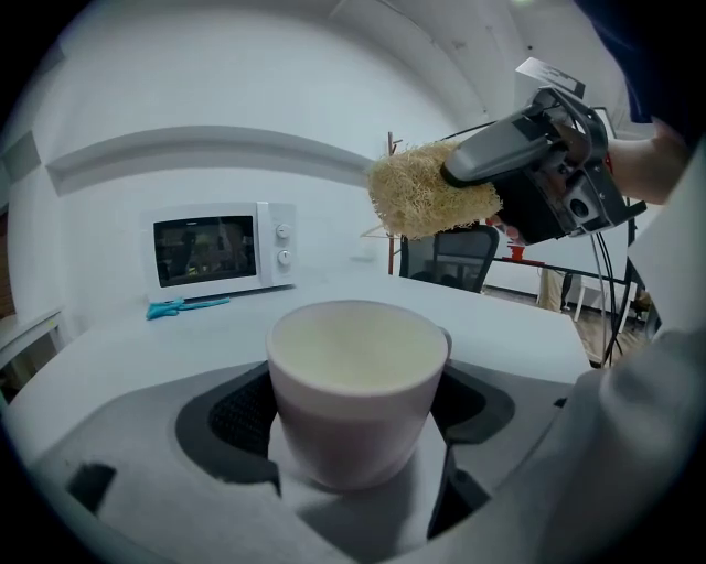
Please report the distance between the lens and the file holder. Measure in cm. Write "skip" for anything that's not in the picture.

skip

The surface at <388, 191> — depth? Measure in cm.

10.4

